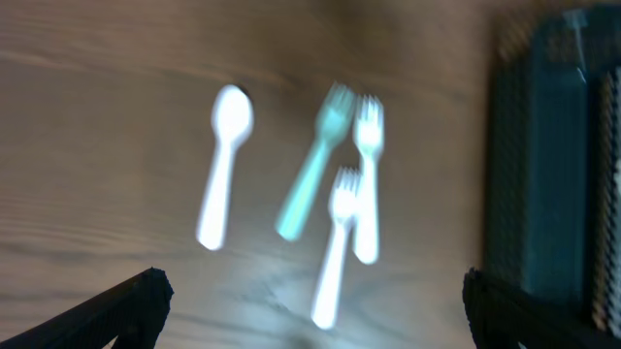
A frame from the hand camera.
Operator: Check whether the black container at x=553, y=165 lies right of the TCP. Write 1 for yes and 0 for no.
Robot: 1
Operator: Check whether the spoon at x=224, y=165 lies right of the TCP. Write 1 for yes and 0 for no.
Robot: 0
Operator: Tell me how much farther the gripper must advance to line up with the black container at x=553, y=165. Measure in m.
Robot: 0.221 metres from the fingertips.
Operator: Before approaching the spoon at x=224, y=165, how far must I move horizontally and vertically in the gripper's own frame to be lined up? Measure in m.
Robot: Move 0.089 metres left and 0.060 metres down.
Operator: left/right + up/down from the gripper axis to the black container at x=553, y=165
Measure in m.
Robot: It's 0.247 metres right and 0.059 metres down.
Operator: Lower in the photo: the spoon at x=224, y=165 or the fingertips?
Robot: The fingertips are lower in the photo.
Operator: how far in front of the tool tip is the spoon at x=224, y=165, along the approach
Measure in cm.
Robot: Approx. 22.1 centimetres.
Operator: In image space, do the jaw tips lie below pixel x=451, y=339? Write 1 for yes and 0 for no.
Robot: 0.
